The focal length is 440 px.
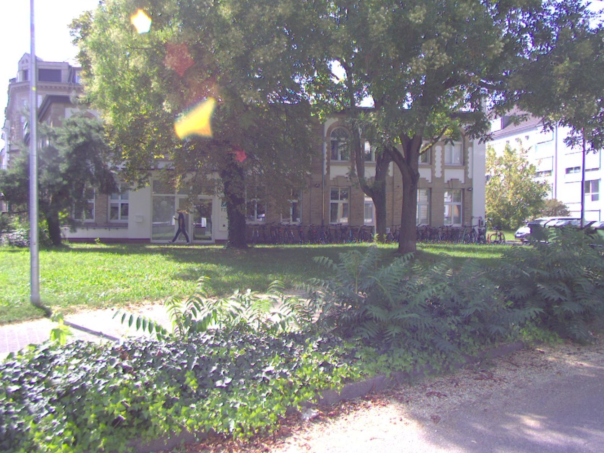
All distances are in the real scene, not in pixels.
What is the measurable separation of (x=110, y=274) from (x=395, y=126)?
21.1ft

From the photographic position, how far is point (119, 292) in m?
7.23

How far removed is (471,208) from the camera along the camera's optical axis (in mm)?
27592

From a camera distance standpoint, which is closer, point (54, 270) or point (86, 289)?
point (86, 289)

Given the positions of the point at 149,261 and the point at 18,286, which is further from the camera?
the point at 149,261

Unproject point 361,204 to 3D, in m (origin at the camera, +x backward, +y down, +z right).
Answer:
(-26.97, -1.28, 3.59)

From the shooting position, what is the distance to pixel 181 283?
8.21m

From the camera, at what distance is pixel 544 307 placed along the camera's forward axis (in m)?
5.71

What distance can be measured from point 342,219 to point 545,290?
2123cm

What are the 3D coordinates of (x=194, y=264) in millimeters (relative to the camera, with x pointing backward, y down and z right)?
(-10577, 887, -2606)

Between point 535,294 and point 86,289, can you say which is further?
point 86,289

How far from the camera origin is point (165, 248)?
15.9 meters

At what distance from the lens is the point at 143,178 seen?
1930cm

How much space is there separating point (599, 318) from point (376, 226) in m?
14.4

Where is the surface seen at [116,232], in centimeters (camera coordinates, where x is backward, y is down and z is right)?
(-2271, 30, -975)

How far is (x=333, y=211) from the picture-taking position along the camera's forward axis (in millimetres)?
30292

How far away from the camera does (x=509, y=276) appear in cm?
617

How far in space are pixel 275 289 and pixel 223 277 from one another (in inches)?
54.6

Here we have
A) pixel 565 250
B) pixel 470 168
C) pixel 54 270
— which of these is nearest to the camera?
pixel 565 250

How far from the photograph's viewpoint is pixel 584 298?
17.8ft

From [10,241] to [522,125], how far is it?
5710 centimetres

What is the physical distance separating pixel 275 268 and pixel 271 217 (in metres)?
14.0

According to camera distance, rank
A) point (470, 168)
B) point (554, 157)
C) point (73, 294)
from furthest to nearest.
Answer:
point (554, 157), point (470, 168), point (73, 294)
